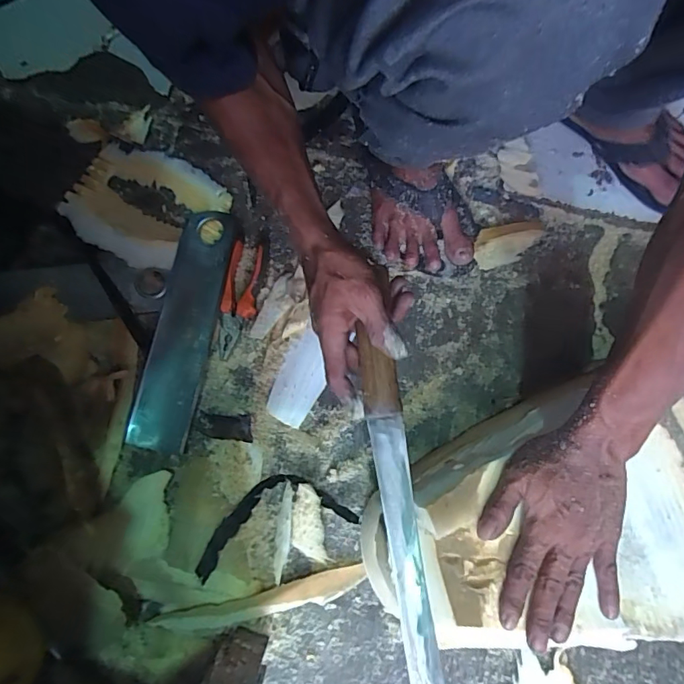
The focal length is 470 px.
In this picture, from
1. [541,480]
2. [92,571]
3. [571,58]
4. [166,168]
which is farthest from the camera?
[166,168]

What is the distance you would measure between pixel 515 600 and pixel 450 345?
0.29 meters

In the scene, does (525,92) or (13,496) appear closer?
(525,92)

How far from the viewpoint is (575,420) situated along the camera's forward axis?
1.314ft

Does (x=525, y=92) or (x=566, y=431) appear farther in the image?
(x=566, y=431)

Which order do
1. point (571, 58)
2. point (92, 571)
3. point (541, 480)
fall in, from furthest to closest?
point (92, 571), point (541, 480), point (571, 58)

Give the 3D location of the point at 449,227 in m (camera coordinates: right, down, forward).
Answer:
(0.132, -0.141, 0.582)

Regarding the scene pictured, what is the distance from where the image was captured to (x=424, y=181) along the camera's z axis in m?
0.57

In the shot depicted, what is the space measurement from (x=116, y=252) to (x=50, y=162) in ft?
0.55

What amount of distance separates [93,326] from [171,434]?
173 millimetres

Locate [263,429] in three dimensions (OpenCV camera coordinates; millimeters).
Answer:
(-94, 105, 570)

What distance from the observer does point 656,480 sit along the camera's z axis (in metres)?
0.43

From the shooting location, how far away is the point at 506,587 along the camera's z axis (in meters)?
0.40

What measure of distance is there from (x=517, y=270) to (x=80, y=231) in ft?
1.84

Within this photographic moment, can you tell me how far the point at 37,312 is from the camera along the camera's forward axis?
0.57 m

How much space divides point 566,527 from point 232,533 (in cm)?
34.8

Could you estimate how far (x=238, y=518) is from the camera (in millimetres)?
538

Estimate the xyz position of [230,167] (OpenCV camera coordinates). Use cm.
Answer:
(-15.2, -23.6, 64.0)

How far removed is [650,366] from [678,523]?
19.1 centimetres

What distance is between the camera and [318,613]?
53.1cm

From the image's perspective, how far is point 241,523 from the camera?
0.54 metres

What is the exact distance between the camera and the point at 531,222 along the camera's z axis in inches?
24.27
